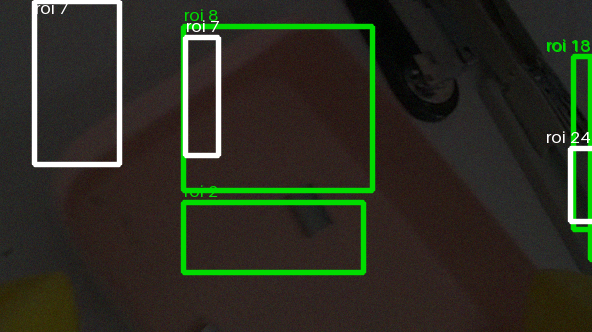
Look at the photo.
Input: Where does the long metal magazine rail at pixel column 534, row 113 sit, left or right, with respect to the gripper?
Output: Right, judging by the image.
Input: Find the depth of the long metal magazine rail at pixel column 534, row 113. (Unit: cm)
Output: Roughly 29.0 cm.
